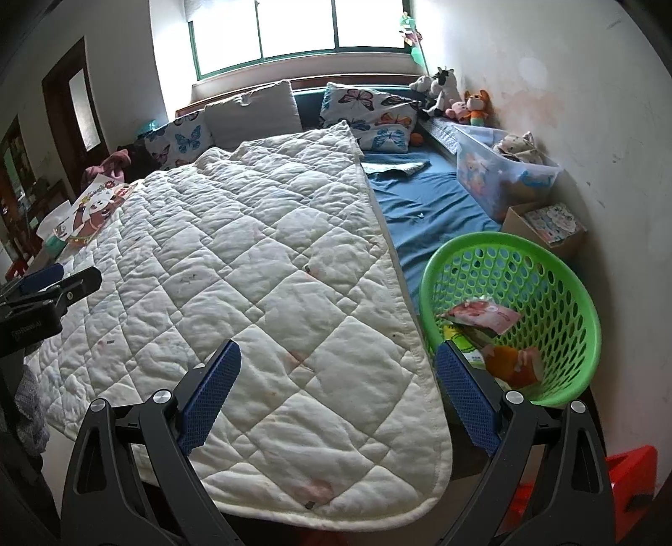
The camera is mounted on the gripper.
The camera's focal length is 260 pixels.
- how far between the spot at (447, 129) and the green perforated plastic basket at (559, 269)
Not visible? Then just say "not visible".
- Around 116.3 centimetres
- How much further from the lens than the spot at (267, 358) is the spot at (302, 118)?
- Around 124.1 centimetres
